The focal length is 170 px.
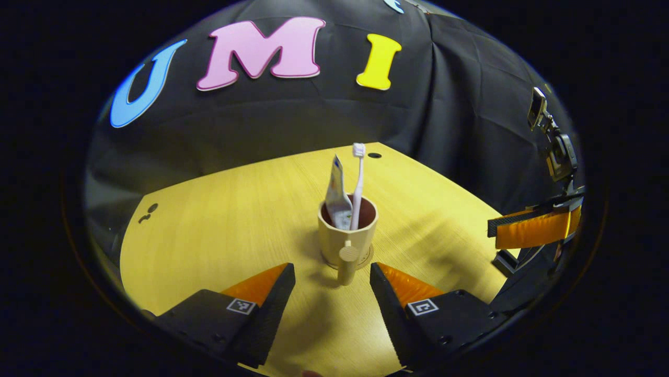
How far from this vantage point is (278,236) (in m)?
0.28

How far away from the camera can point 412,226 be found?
0.995 ft

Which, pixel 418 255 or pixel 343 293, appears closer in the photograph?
pixel 343 293

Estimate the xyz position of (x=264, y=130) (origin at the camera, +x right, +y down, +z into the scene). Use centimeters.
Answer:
(-21.1, -21.7, 45.0)

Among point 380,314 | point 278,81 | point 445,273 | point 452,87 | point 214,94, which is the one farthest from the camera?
point 452,87

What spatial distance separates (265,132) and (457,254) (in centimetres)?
60.8

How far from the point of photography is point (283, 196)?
0.39m

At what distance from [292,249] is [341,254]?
13.6 cm

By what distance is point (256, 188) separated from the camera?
1.340ft

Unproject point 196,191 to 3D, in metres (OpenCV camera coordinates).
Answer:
(-0.418, -0.004, 0.384)

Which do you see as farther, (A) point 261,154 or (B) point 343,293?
(A) point 261,154

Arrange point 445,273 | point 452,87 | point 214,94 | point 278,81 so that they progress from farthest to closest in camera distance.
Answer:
point 452,87 > point 278,81 > point 214,94 > point 445,273

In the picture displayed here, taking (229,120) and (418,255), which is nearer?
(418,255)

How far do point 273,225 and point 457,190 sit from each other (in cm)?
51.2

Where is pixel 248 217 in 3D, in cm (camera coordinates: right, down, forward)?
(-18.1, 5.7, 32.0)

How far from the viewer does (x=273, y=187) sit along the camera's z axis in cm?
41.2

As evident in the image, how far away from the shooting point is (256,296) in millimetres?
78

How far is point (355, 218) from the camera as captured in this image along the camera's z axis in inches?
7.93

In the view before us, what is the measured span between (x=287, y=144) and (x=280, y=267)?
49.1 centimetres

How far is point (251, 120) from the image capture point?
40.3 cm

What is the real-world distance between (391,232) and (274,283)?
24.5cm

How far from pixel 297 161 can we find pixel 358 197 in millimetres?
387

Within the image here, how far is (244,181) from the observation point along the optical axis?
16.95 inches
